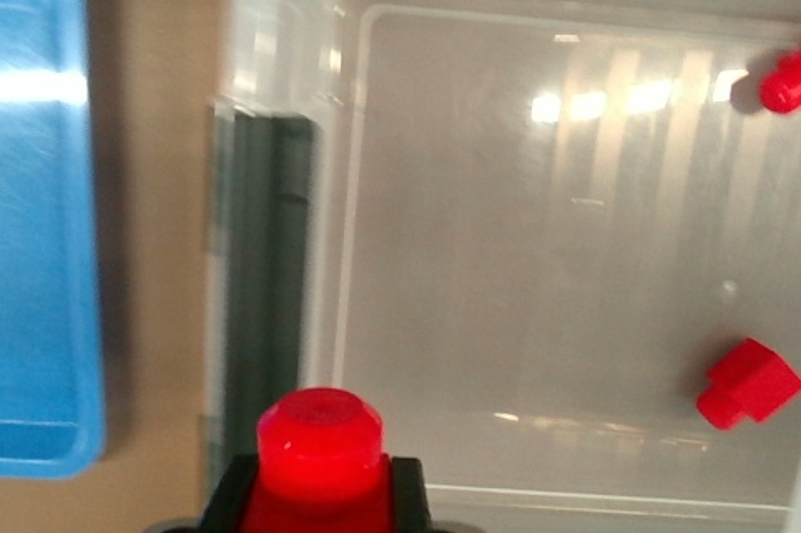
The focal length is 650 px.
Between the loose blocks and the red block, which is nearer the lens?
red block
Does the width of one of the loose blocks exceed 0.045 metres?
yep
